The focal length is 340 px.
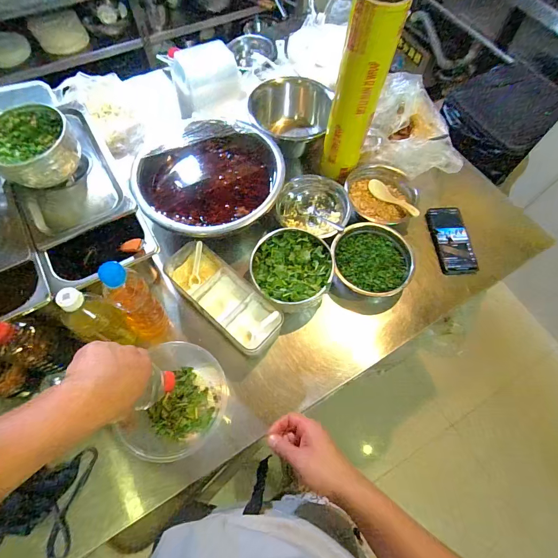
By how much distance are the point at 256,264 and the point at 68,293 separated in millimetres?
306

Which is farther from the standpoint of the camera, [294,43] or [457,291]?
[294,43]

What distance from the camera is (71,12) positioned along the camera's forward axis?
1572 millimetres

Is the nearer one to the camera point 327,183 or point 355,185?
point 327,183

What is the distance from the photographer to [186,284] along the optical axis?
25.61 inches

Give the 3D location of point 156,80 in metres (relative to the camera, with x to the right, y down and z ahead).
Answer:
(-0.390, -0.633, 1.075)

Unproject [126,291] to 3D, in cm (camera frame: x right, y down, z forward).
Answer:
(-24.6, 2.0, 54.5)

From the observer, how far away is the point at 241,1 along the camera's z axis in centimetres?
184.9

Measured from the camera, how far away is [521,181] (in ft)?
4.785

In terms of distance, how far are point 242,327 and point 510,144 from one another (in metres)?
1.372

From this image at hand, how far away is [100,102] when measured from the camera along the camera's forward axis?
3.199 ft

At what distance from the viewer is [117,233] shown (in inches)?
26.10

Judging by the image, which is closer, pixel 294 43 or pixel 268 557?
pixel 268 557

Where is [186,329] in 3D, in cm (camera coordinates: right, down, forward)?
(-17.8, 9.7, 64.5)

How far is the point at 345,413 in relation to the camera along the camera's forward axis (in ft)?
5.303

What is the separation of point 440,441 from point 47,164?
1604 mm

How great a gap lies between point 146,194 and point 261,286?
1.056ft

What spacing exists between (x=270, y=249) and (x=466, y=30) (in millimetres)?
2004

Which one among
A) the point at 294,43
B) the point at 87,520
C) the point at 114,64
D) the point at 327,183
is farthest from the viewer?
the point at 114,64

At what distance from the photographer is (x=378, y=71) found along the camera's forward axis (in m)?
0.572

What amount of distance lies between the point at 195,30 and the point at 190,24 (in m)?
0.047

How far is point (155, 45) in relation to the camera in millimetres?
1782

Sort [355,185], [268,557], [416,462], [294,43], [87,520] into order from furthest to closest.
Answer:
[416,462]
[294,43]
[355,185]
[87,520]
[268,557]
